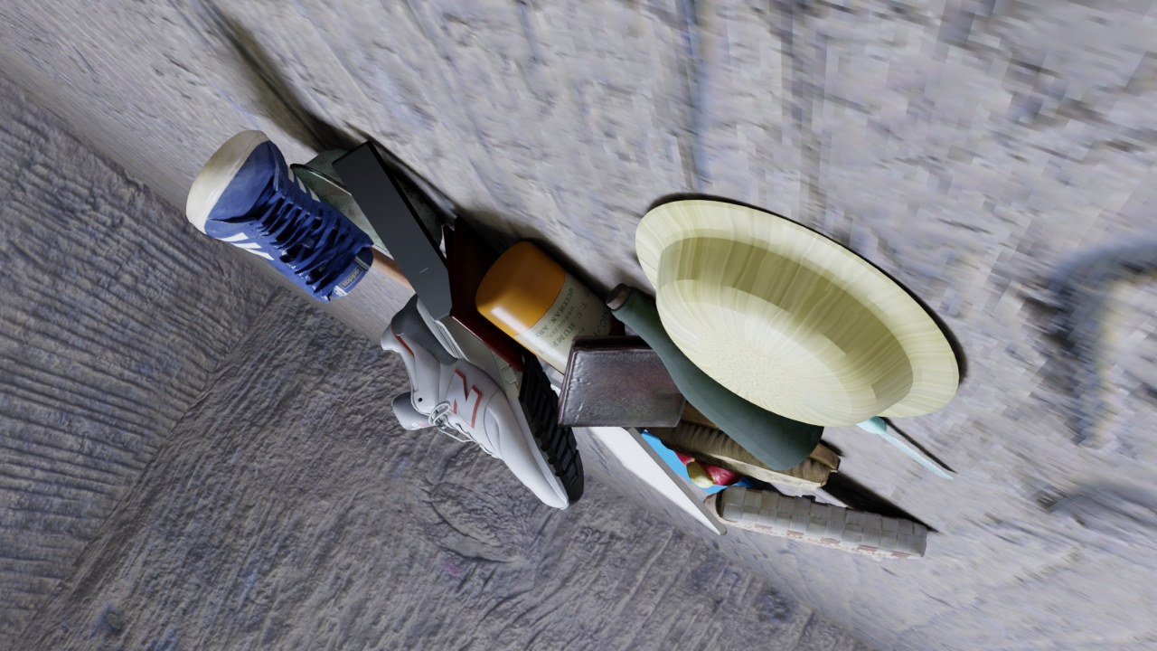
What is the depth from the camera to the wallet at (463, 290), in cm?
68.6
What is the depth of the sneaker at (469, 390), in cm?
72.8
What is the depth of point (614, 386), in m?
0.615
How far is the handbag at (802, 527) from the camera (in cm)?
77.8
